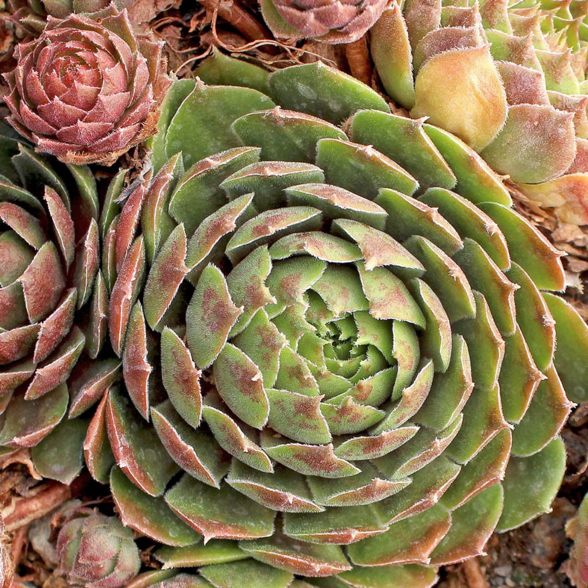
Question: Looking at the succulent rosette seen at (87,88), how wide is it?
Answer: ~1.3 inches

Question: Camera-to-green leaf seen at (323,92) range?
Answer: ~8.6 inches

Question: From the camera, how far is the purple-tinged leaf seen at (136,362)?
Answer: ~7.9 inches

